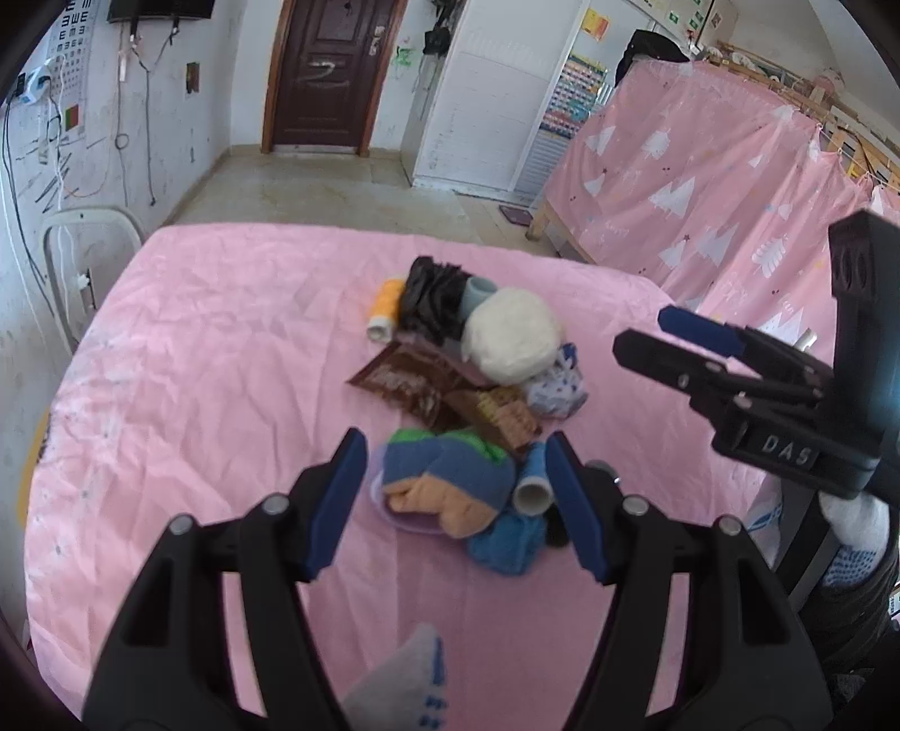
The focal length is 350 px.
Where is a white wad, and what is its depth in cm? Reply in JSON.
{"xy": [512, 335], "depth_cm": 17.2}
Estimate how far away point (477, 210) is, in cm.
224.0
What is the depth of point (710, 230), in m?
1.085
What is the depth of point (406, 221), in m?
1.875
